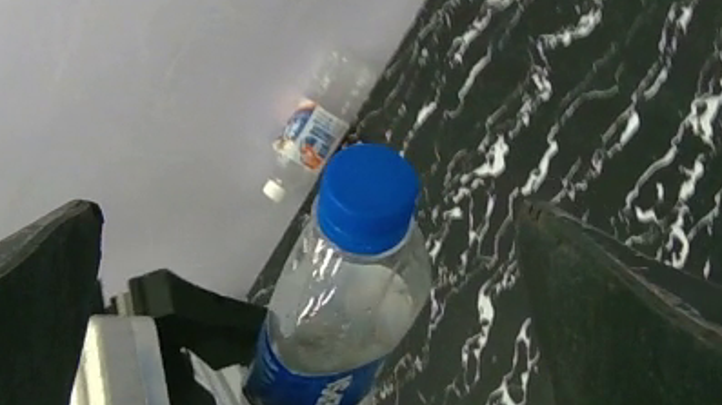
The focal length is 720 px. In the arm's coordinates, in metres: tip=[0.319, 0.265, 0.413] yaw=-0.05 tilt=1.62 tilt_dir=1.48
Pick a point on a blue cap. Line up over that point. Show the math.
Blue cap: pixel (368, 202)
Where the gripper would land: below the image
Error right in the image ~ -0.024 m
Error up in the image ~ 0.042 m
Image right, in the arm's axes = (cos(yaw), sin(yaw)) = (cos(-0.05), sin(-0.05)) = (0.999, -0.050)
Image up, in the arm's axes = (-sin(yaw), cos(yaw)) = (0.050, 0.999)
Move = error right * image right + error up * image up = -0.024 * (0.999, -0.050) + 0.042 * (0.050, 0.999) = (-0.022, 0.043) m
Target = tip + move = (0.319, 0.265) + (-0.022, 0.043) = (0.297, 0.308) m
Distance to move = sqrt((-0.022)**2 + 0.043**2) = 0.048 m
Lined up before moving (within 0.02 m)? 0.048 >= 0.02, so no
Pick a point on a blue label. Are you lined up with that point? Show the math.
Blue label: pixel (282, 393)
Where the gripper would land: below the image
Error right in the image ~ -0.133 m
Error up in the image ~ 0.036 m
Image right, in the arm's axes = (cos(yaw), sin(yaw)) = (cos(-0.05), sin(-0.05)) = (0.999, -0.050)
Image up, in the arm's axes = (-sin(yaw), cos(yaw)) = (0.050, 0.999)
Move = error right * image right + error up * image up = -0.133 * (0.999, -0.050) + 0.036 * (0.050, 0.999) = (-0.131, 0.043) m
Target = tip + move = (0.319, 0.265) + (-0.131, 0.043) = (0.188, 0.308) m
Distance to move = sqrt((-0.131)**2 + 0.043**2) = 0.138 m
Lined up (within 0.02 m)? 0.138 >= 0.02, so no
